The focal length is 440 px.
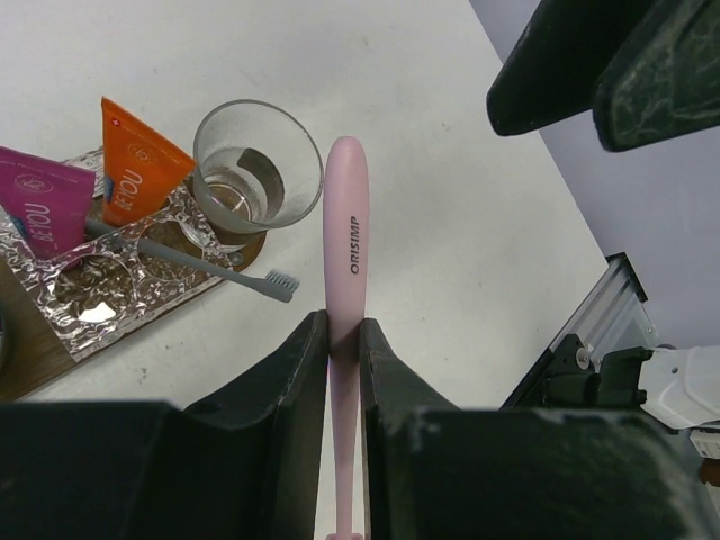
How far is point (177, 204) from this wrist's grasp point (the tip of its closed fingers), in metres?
0.17

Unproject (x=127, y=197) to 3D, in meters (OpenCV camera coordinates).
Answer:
(-0.127, -0.043, 0.242)

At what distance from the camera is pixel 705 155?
574 millimetres

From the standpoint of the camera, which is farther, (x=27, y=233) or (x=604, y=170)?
(x=604, y=170)

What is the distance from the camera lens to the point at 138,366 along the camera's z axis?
335 mm

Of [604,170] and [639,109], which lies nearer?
[639,109]

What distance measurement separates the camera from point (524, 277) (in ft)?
1.94

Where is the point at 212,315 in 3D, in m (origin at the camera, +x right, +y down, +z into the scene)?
(-0.122, 0.034, 0.371)

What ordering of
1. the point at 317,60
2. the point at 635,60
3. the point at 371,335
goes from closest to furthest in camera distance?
the point at 635,60, the point at 371,335, the point at 317,60

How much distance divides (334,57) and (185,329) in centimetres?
33.6

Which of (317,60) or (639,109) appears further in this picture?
(317,60)

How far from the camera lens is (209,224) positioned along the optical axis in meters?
0.30

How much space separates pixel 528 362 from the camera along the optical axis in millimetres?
563

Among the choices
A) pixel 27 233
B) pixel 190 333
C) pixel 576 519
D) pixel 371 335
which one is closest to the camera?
pixel 576 519

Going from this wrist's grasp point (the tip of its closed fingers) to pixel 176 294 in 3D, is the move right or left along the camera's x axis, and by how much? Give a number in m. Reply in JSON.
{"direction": "left", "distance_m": 0.102}

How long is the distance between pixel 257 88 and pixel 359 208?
357 mm

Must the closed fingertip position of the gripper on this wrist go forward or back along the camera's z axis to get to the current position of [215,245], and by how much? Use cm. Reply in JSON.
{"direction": "forward", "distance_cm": 12.6}

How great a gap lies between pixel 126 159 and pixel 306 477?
18.8 centimetres

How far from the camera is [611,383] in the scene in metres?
0.47

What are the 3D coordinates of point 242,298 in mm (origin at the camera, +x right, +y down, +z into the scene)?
(-101, 21, 387)

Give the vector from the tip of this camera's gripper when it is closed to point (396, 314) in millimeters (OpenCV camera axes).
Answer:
(46, 24, 321)

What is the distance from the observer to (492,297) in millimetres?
550

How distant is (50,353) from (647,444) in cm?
34.1

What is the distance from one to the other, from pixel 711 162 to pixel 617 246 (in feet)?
0.60

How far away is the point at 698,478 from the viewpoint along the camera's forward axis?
0.71 m

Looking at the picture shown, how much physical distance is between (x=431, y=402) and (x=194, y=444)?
1.82 inches

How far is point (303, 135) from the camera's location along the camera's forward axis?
0.947 ft
